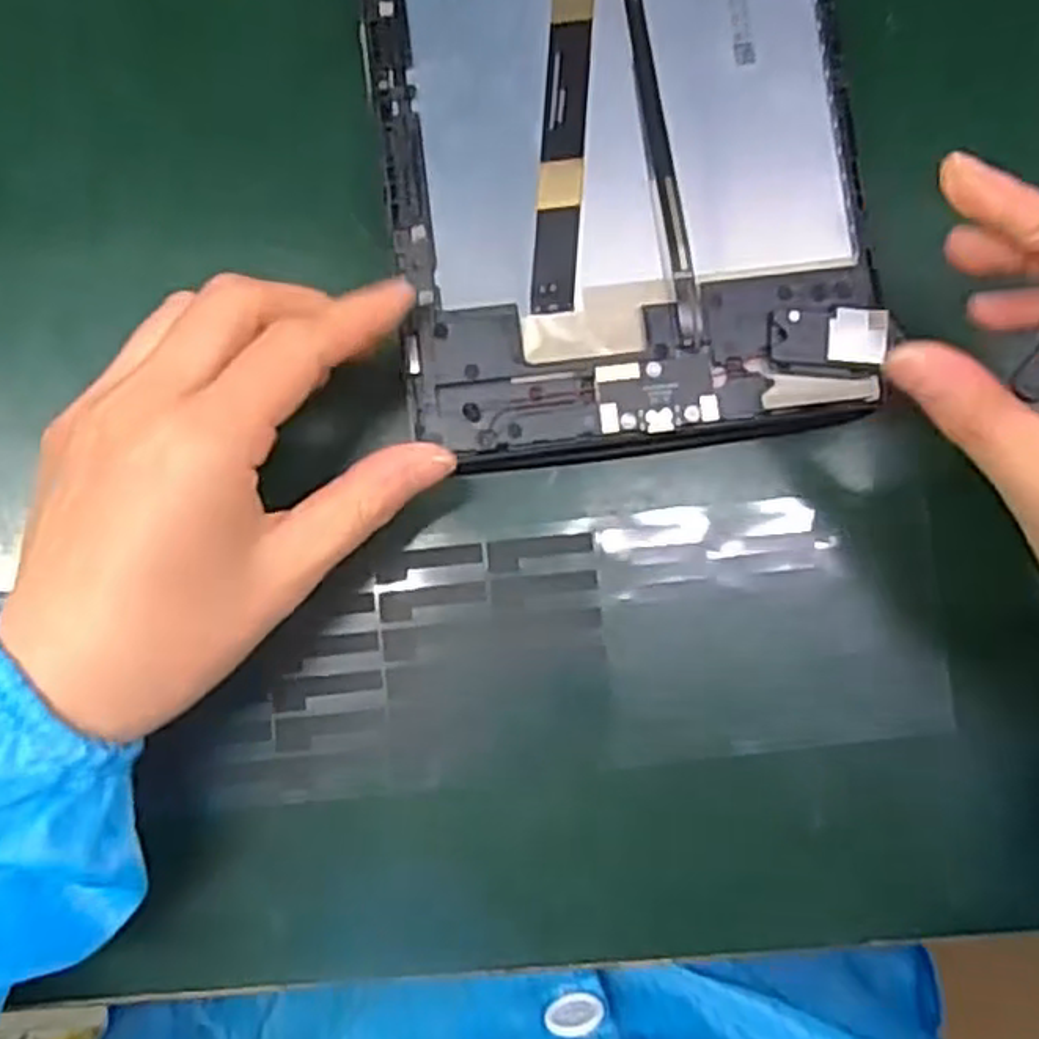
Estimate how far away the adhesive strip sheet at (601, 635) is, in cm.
32.0
